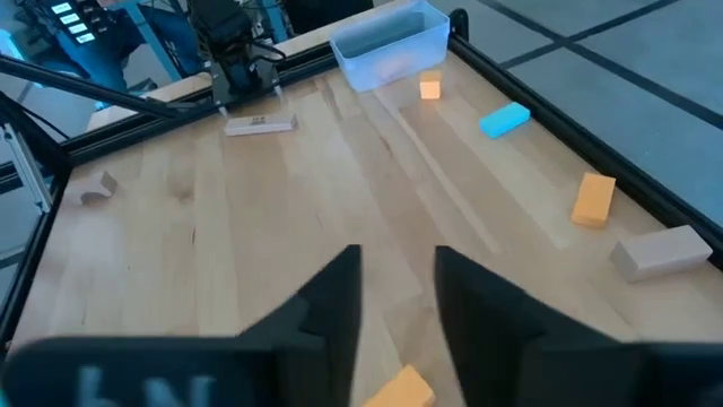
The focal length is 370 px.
How far apart are the fingertips and the teal block at pixel (511, 117)?
[a] 0.447 m
[b] 0.797 m
[a] 0.447 m
What is the distance between the camera and the pale wood block at pixel (663, 252)?
[a] 0.315 m
[b] 0.581 m
[a] 0.315 m
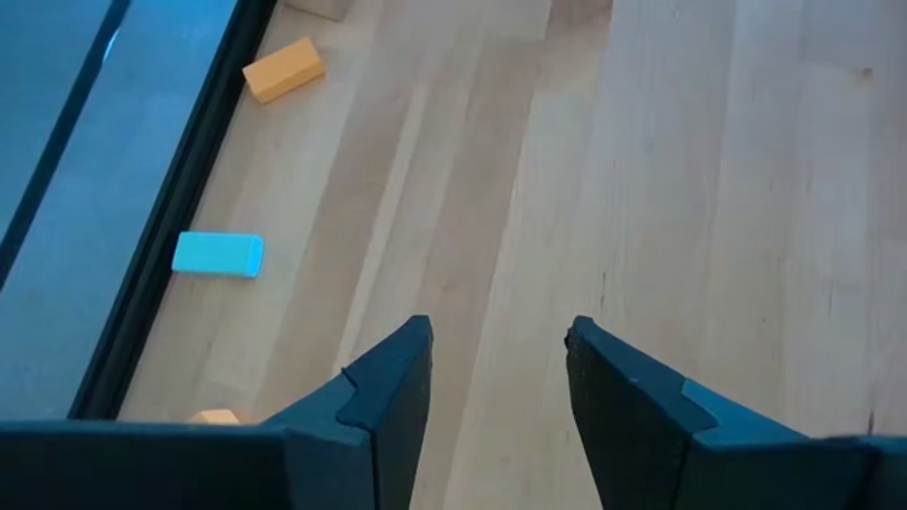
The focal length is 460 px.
How far apart are the fingertips and the small orange wooden block at pixel (291, 65)?
[a] 0.351 m
[b] 0.062 m
[c] 0.111 m
[d] 0.197 m
[a] 0.351 m
What is the distance between the camera and the teal block at pixel (213, 252)?
[a] 0.604 m
[b] 0.188 m
[c] 1.083 m
[d] 0.337 m
[d] 0.337 m
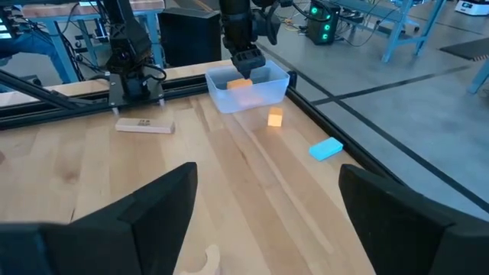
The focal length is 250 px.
How far apart are the fingertips and the small orange wooden block at pixel (276, 114)?
[a] 0.846 m
[b] 0.442 m
[b] 0.442 m
What is the distance between the camera and the teal block at pixel (328, 147)?
[a] 1.239 m
[b] 0.773 m
[c] 0.483 m
[c] 0.483 m
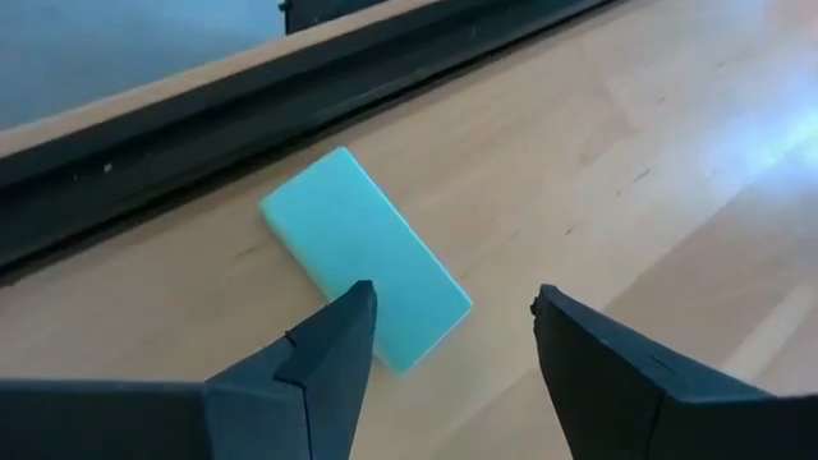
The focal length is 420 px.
How far apart are the fingertips and the teal block at pixel (345, 231)?
[a] 0.036 m
[b] 0.020 m
[a] 0.036 m
